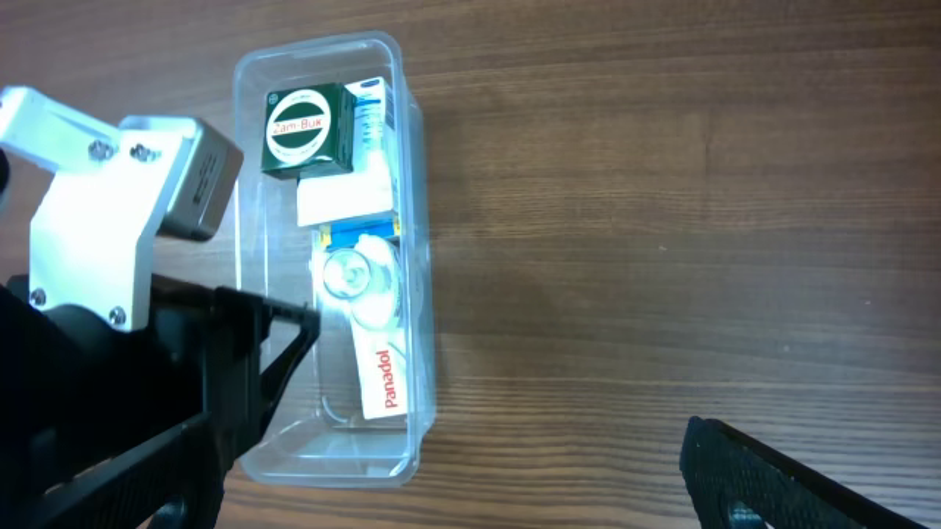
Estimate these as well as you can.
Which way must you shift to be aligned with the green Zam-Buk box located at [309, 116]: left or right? left
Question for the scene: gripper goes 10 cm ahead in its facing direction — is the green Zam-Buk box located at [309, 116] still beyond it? yes
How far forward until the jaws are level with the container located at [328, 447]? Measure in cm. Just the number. 21.1
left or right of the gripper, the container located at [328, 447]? left
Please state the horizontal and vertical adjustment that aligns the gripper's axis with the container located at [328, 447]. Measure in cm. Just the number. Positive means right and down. (-11.1, 22.0)
